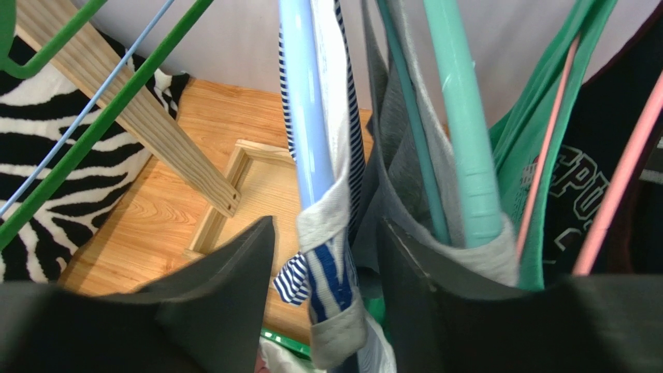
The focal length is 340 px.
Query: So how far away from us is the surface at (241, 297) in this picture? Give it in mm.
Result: I'd say 88 millimetres.
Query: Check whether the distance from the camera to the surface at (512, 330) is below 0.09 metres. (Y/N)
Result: Y
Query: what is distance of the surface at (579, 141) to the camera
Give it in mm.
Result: 309 millimetres.
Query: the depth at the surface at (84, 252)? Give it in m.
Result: Looks like 0.634 metres.
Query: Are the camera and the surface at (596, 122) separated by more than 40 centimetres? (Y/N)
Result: N
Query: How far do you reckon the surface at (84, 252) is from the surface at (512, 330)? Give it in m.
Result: Roughly 0.775 metres.
